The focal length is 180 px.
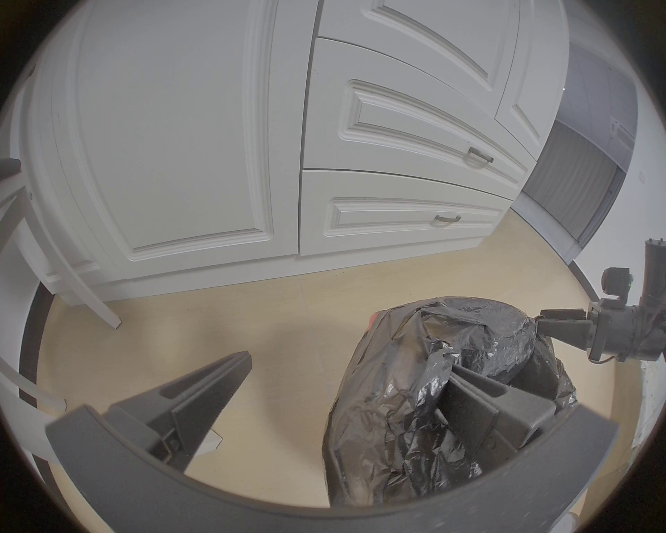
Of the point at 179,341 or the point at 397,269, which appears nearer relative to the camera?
the point at 179,341

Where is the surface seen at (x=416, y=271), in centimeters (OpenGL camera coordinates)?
(25.6, -1.4, -51.6)

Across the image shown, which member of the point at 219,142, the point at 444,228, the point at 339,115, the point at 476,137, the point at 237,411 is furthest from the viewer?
the point at 444,228

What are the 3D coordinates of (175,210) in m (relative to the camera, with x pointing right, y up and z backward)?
(-0.244, 0.088, -0.218)

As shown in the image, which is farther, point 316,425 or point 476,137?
point 476,137

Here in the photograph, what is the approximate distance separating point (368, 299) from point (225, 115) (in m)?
0.436

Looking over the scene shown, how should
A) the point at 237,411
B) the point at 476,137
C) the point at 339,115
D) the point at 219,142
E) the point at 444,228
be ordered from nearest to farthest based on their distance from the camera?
the point at 219,142, the point at 339,115, the point at 237,411, the point at 476,137, the point at 444,228

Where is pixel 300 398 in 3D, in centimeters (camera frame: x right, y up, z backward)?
(-5.5, -23.0, -26.7)

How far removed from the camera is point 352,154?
250 millimetres

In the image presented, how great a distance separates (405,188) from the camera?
32.7cm

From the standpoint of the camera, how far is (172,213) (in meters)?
0.220

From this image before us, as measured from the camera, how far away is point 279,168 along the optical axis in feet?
0.770

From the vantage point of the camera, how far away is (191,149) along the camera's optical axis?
170 mm

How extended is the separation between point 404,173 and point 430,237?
25.0cm

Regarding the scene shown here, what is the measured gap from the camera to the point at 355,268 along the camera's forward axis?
1.606 feet

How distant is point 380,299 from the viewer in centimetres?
43.3

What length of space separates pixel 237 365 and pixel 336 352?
28.7 centimetres

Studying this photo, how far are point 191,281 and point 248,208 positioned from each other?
0.769ft

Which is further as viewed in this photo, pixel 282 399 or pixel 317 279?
pixel 317 279

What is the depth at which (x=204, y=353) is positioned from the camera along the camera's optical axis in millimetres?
285

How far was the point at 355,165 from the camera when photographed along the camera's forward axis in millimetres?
266

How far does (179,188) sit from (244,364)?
10.45 inches

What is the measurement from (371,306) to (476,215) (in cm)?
45.8
